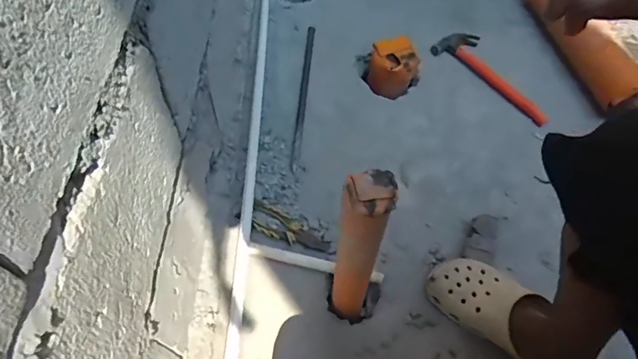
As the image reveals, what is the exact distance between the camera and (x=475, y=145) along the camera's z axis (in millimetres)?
964

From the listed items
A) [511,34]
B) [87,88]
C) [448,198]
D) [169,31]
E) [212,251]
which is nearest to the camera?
[87,88]

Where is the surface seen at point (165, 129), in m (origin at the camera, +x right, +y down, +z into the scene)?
(-0.177, -0.058, 0.502)

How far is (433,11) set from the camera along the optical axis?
3.958 ft

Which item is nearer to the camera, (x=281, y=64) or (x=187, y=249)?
(x=187, y=249)

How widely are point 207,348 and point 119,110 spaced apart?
1.426 feet

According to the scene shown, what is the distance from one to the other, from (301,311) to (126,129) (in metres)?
0.49

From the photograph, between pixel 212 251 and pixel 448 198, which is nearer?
pixel 212 251

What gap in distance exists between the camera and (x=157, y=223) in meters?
0.48

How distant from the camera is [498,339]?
71.8 cm

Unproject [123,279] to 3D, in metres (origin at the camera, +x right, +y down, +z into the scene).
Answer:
(-0.179, 0.091, 0.400)

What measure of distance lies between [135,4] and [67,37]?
0.12 m

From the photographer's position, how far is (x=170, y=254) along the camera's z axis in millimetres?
564

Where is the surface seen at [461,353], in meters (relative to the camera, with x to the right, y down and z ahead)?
(0.236, 0.289, 0.726)

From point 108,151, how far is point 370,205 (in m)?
0.25

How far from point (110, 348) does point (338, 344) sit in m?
0.45

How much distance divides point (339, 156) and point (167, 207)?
0.46 m

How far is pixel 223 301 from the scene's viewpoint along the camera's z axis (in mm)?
739

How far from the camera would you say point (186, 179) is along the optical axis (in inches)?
23.54

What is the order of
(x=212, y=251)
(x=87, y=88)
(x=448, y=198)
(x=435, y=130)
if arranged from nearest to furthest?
1. (x=87, y=88)
2. (x=212, y=251)
3. (x=448, y=198)
4. (x=435, y=130)

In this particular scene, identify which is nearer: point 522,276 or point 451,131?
point 522,276

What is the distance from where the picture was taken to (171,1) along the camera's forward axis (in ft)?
1.61

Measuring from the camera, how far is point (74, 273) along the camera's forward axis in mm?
309
